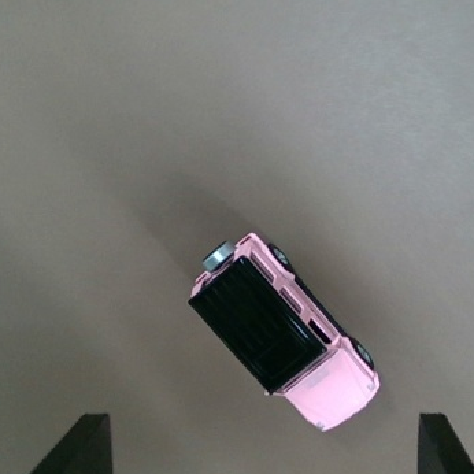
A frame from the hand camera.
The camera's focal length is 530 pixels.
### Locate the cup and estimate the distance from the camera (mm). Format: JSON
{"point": null, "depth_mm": null}

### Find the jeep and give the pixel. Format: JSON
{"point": [284, 330]}

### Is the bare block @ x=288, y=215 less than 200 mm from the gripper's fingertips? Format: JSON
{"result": null}

